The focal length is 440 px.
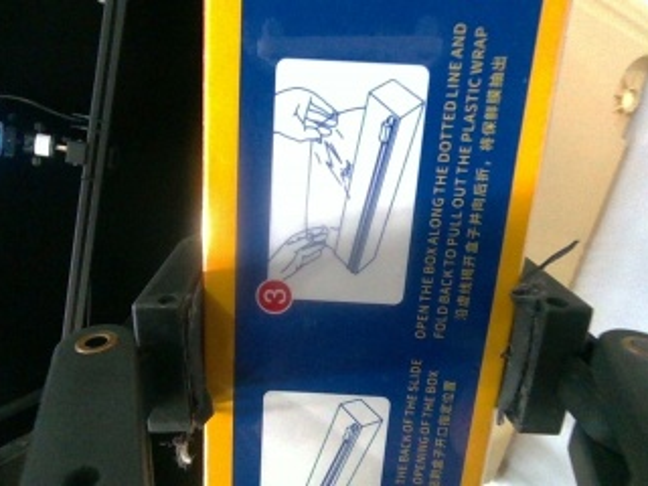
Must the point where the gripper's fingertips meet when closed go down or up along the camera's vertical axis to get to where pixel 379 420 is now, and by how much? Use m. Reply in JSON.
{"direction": "down", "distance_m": 0.029}

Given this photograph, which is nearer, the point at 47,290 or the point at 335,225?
the point at 335,225

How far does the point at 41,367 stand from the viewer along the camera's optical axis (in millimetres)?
927

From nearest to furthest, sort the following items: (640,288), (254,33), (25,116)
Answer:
(254,33), (640,288), (25,116)

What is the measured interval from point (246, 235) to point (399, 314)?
0.106 ft

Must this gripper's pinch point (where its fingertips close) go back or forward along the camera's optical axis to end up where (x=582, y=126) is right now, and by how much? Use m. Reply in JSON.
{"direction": "forward", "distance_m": 0.146}

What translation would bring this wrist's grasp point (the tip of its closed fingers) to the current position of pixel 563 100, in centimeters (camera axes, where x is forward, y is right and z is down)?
(13.2, 12.8, -8.4)

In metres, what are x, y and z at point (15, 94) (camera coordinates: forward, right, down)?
(0.811, -0.600, -0.290)

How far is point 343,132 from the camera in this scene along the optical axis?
0.075m

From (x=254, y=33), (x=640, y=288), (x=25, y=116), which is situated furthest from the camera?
(x=25, y=116)

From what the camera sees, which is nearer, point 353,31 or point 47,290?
point 353,31

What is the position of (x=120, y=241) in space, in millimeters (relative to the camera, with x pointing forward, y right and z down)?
(934, -446, -2)

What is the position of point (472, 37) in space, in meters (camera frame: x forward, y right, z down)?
(0.072, 0.024, -0.033)

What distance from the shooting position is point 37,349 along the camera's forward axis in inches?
36.07

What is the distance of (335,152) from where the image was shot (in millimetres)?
76

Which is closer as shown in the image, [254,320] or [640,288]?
[254,320]

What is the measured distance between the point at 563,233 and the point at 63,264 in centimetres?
94.0

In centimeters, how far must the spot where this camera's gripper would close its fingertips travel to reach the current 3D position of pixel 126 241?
93.7

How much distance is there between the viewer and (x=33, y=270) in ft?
2.899

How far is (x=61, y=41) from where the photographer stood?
0.823 m

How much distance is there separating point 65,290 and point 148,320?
997 millimetres

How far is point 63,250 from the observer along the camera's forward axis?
897mm

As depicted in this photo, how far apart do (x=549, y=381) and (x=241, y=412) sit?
5.8cm

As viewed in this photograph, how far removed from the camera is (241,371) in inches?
3.36

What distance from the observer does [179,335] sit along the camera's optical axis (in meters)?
0.073

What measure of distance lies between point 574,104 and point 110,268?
3.037 ft

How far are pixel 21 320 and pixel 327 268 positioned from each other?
105.2 cm
